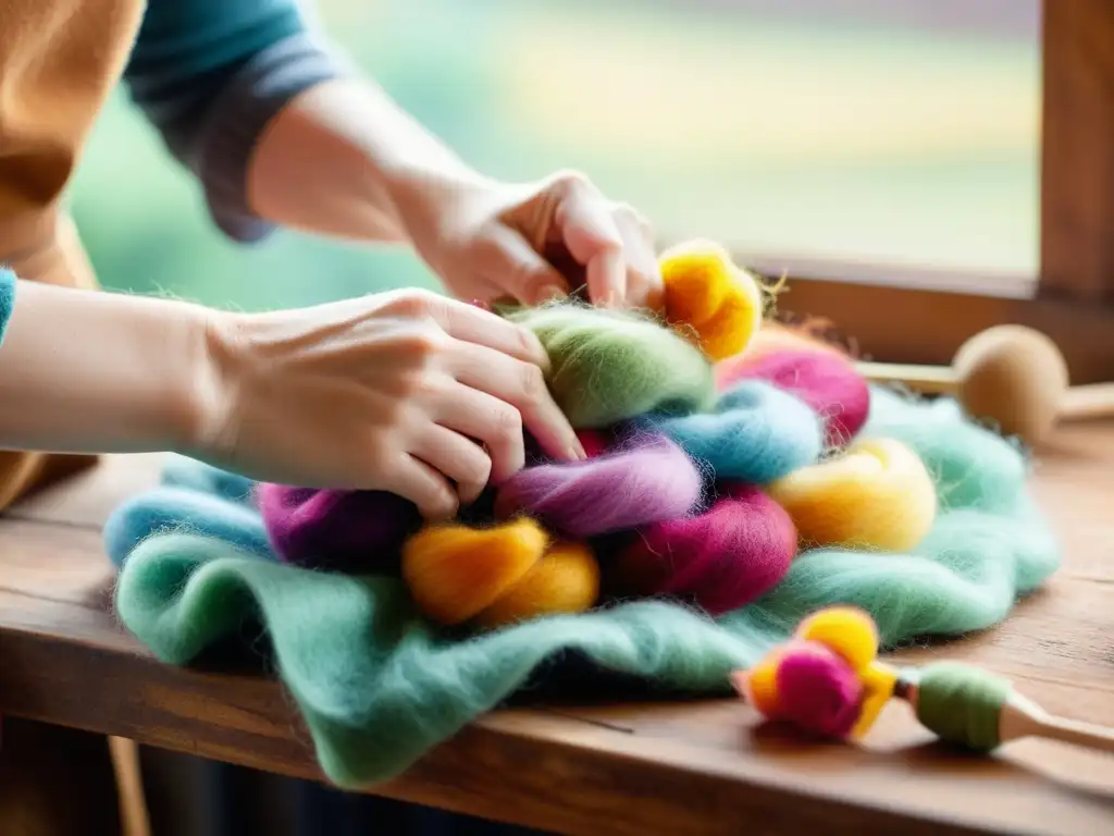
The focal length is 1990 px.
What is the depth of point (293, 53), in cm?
108.2
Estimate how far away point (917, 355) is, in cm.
123.6
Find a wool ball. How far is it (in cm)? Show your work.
Position in the image: (616, 364)
Edges: (505, 315), (714, 395)
Size in the image = sqrt((714 - 505)**2 + (395 - 315)**2) = 224 px
Real size ~ 9.5 cm
Depth = focal length * real size / size in the image = 1990 * 9.5 / 224 = 84.4 cm
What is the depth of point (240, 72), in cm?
107.9
